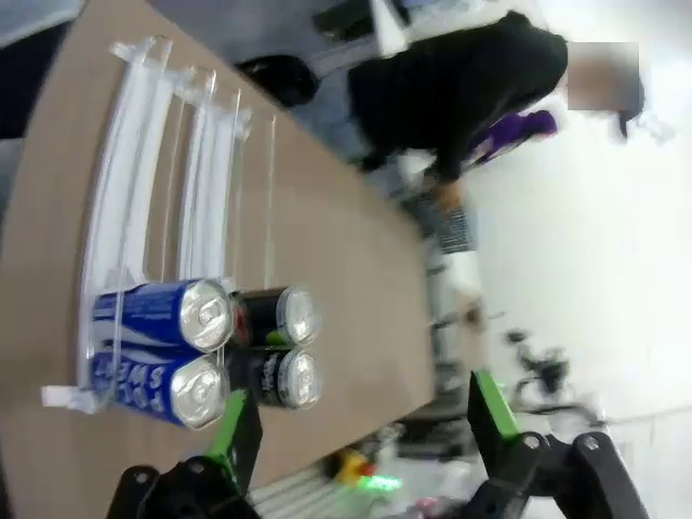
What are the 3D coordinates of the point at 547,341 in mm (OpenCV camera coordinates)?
(2222, 702, 4077)

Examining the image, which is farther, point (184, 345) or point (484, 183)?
point (484, 183)

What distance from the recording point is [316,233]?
69.4 centimetres

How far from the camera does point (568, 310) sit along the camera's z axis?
12.980ft

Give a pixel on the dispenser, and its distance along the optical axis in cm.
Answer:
[142,162], 36.1 cm

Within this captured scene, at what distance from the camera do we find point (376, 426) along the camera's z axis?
2.660ft

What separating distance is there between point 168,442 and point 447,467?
2.700 ft

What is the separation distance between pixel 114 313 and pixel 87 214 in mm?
106

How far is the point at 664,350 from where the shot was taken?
3391 millimetres

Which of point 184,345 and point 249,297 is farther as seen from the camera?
point 249,297

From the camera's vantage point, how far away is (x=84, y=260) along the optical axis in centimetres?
29.7

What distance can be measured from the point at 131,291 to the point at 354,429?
0.553 m

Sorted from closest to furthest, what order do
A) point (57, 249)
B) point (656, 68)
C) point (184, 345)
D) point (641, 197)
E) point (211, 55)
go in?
point (184, 345)
point (57, 249)
point (211, 55)
point (656, 68)
point (641, 197)

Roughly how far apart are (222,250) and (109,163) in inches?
7.09

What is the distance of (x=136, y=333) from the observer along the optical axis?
259mm

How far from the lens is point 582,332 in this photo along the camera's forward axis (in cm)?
390.4

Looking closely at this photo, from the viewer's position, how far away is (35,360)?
0.789 feet

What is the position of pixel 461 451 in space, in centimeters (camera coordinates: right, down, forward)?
(79.3, 126.7, 263.1)

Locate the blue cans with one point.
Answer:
(163,316)
